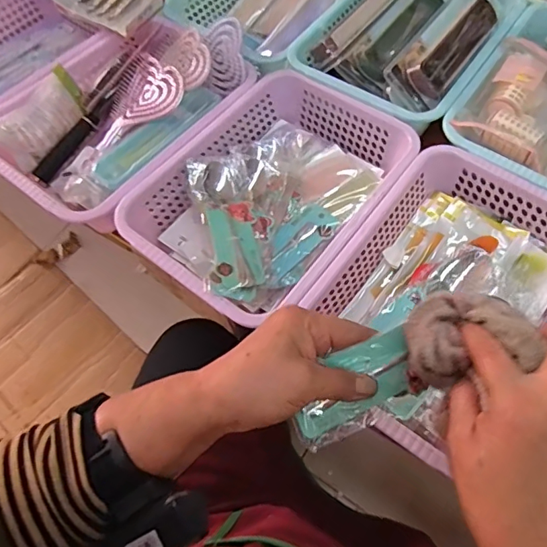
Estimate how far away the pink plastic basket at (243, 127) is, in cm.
64.0
